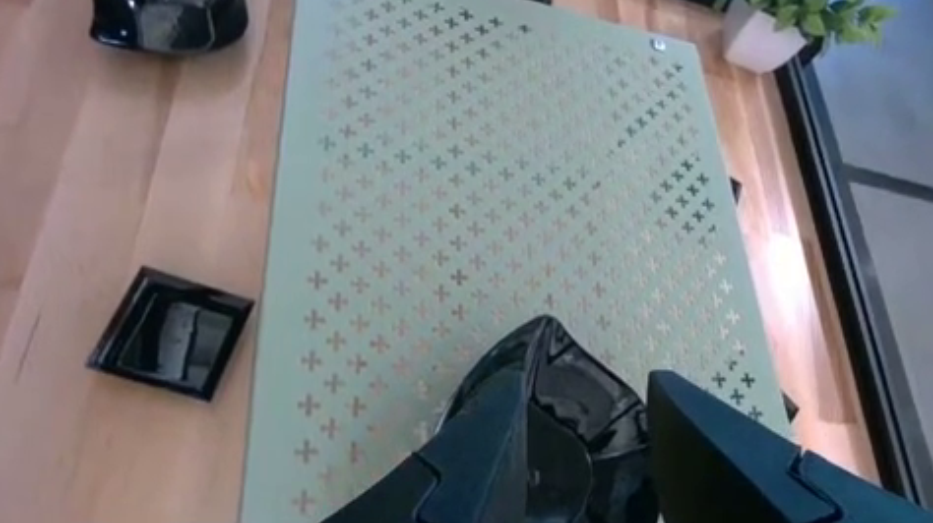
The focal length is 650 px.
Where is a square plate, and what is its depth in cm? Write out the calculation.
Location: (178, 321)
Edges: (153, 383), (187, 281)
Size in pixels = sqrt((187 - 153)**2 + (383 - 281)**2) = 108 px
True size ~ 5.9 cm
Distance from the camera = focal length * true size / size in pixels = 650 * 5.9 / 108 = 35.5 cm
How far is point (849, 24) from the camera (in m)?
0.57
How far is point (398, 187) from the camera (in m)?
0.27
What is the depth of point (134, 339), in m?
0.34
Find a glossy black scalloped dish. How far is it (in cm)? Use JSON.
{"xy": [589, 490], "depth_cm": 22.2}
